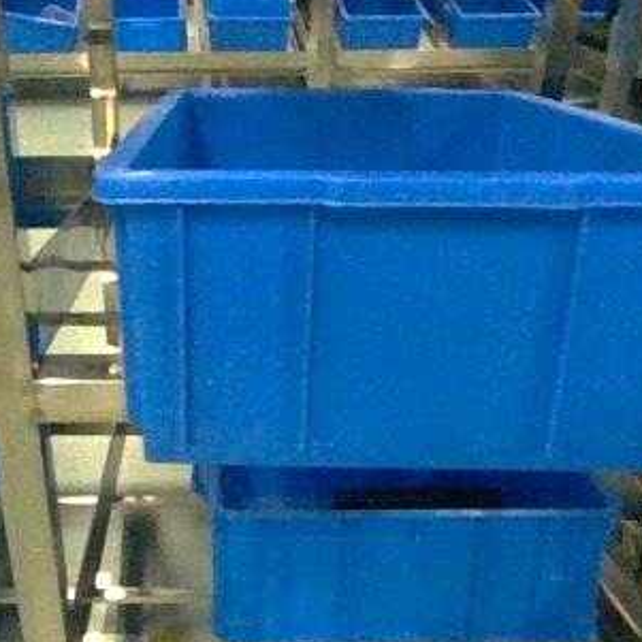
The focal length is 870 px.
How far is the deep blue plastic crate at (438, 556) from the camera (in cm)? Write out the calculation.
Real size ~ 41.0 cm
Opposite edges: (214, 556), (602, 556)
Size in pixels = 602 - 214 = 388 px
Distance from the camera = focal length * real size / size in pixels = 870 * 41.0 / 388 = 91.9 cm
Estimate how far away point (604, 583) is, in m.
1.115
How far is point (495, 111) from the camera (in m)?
0.870
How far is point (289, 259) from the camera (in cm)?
44.9
